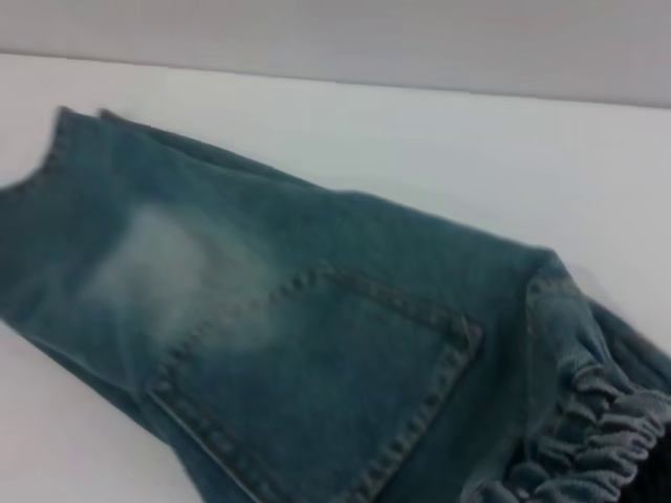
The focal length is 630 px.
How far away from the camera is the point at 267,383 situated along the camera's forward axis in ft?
1.096

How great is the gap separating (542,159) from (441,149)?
0.058m

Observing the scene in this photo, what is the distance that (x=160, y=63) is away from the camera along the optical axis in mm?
506

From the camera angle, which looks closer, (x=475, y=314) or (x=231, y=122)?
(x=475, y=314)

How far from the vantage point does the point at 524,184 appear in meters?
0.344

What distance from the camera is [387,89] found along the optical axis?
414 millimetres

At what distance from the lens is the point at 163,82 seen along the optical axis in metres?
0.500

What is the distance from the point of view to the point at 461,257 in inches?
13.08

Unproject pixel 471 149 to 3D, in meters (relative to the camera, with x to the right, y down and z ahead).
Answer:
(0.074, -0.060, 0.367)

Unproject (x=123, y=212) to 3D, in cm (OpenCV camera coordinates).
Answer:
(-15.0, -2.8, 43.6)

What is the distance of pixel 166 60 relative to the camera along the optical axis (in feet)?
1.631

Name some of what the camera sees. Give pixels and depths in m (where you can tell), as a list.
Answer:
- gathered waist (597, 431)
- shorts (273, 314): 0.355 m
- back pocket (336, 377): 0.323 m

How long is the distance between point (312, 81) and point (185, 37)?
99mm

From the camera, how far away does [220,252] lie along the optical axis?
38.9 centimetres

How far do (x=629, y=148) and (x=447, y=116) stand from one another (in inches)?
4.11

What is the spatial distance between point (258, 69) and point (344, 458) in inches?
11.13

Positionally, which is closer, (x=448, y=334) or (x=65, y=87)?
(x=448, y=334)
